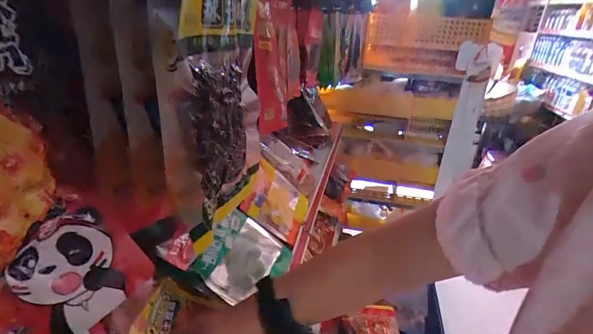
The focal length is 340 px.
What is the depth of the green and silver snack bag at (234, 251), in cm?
62.3
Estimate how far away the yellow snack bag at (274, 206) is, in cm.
77.9
